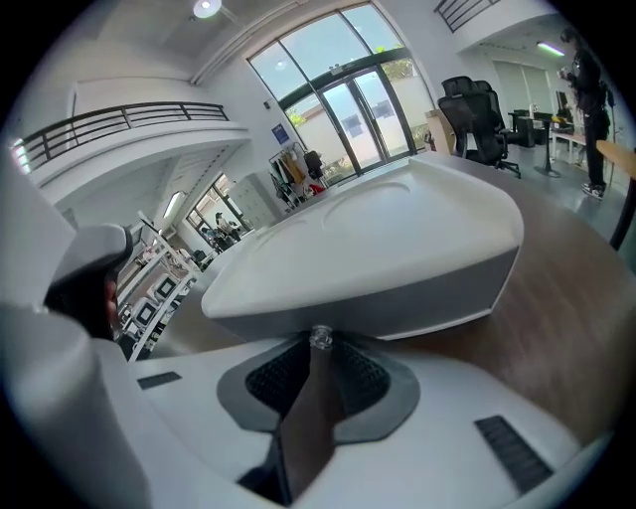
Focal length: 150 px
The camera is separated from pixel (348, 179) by 4.0 m.
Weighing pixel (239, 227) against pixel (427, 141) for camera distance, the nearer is pixel (427, 141).
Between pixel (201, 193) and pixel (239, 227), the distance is 1.8 m.
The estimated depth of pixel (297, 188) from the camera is 3.6 m.
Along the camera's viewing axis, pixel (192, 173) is 3.0 m out.
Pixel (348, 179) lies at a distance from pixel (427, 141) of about 2.3 m.
